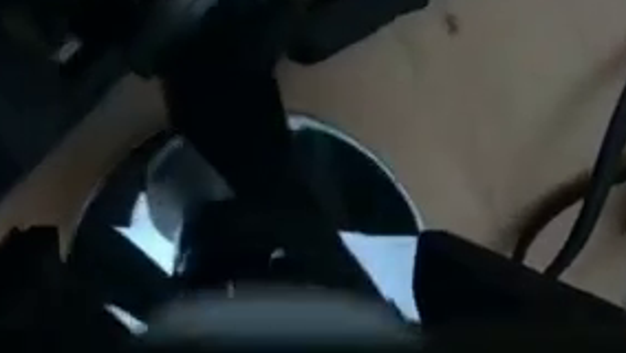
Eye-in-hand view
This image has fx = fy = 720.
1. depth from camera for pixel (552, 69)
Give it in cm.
22.0 centimetres
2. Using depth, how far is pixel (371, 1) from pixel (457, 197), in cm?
6.6 centimetres
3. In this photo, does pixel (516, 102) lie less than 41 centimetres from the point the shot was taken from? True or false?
True
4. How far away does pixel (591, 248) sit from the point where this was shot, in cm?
23.1 centimetres
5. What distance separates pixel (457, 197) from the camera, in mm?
223 millimetres
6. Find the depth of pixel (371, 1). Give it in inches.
7.5 inches
